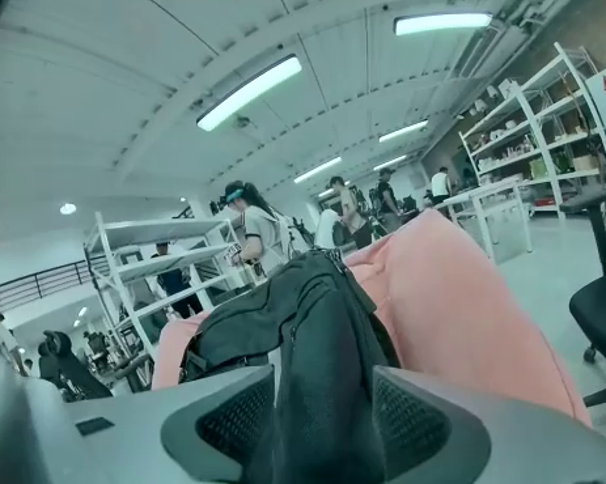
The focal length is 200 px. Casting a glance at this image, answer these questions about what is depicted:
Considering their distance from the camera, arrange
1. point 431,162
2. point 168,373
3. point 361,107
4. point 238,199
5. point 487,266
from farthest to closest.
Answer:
point 431,162, point 361,107, point 238,199, point 168,373, point 487,266

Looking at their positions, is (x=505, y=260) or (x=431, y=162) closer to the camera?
(x=505, y=260)

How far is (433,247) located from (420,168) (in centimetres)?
609.0

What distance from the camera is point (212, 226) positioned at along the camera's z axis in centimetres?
325.2

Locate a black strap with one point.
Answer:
(313,376)

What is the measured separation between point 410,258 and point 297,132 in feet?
12.90

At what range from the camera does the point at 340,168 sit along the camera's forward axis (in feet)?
17.11

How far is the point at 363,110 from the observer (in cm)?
343.3

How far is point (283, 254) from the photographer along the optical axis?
1343 mm

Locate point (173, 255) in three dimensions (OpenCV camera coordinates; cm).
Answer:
(-150.6, 11.8, 212.6)

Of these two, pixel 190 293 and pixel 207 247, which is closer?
pixel 190 293

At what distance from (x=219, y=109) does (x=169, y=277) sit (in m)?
2.32

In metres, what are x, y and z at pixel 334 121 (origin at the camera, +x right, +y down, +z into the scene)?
(0.548, -2.327, 3.553)

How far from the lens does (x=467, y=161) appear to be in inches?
151.37

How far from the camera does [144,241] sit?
225.8 cm

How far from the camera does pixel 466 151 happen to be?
3.71 meters

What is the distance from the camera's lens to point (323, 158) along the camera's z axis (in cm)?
514.2

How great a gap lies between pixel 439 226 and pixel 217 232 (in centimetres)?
371.2
